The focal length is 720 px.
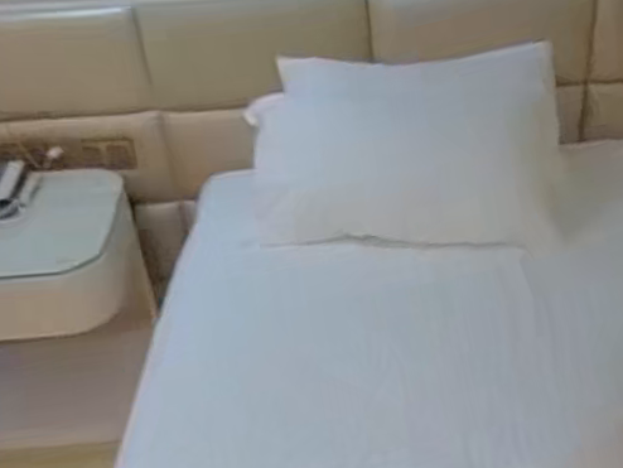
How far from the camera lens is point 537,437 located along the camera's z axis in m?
1.239

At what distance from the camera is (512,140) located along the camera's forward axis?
1657 mm

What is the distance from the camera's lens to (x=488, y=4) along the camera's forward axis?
203.5 cm

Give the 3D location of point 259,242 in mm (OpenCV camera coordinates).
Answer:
(-121, 22, 1757)

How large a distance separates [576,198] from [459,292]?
0.351 m

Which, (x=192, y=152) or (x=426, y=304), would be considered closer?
(x=426, y=304)

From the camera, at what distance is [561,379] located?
1.357 metres

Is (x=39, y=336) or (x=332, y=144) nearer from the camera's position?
(x=332, y=144)

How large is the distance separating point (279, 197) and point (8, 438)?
3.683 ft

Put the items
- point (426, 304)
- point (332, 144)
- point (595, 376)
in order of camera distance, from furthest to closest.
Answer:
point (332, 144)
point (426, 304)
point (595, 376)

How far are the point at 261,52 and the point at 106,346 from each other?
39.35 inches

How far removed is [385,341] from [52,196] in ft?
3.411

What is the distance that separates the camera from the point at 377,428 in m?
1.290

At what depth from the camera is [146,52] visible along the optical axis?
2115 millimetres

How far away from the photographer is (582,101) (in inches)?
84.55

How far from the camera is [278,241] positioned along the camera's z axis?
5.906ft

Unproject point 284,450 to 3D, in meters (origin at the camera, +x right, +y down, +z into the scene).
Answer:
(-0.044, 0.375, 1.250)

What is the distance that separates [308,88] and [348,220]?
13.17 inches

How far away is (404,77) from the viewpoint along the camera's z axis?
171.5 centimetres

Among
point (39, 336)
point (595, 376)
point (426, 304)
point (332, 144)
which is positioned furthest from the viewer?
point (39, 336)

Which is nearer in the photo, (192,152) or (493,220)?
(493,220)

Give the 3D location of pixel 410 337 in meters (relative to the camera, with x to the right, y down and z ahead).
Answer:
(0.213, 0.221, 1.526)

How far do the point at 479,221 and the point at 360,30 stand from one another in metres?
0.706
